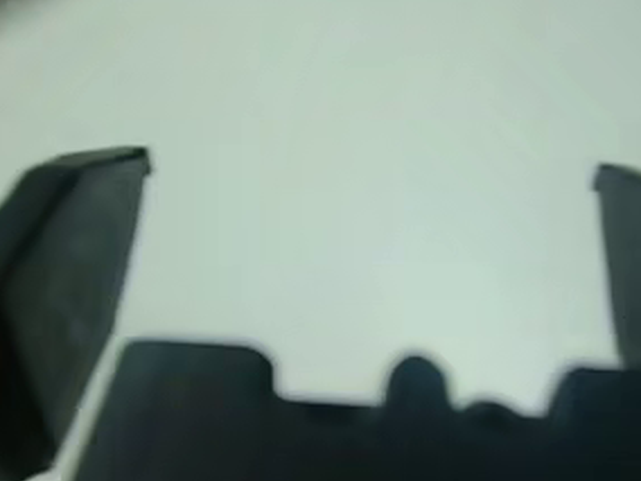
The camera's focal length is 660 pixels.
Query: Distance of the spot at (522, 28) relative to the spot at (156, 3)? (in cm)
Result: About 17.5 centimeters
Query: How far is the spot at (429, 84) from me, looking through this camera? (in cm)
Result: About 23.2 centimeters
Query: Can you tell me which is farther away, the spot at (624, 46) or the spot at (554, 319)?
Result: The spot at (624, 46)
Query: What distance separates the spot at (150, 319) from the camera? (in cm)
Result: About 23.0 centimeters
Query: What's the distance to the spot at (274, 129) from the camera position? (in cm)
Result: About 25.1 centimeters
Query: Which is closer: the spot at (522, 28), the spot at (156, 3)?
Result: The spot at (522, 28)
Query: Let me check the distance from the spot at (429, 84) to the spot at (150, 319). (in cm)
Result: About 12.6 centimeters
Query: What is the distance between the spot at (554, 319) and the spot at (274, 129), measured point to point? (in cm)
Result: About 12.6 centimeters
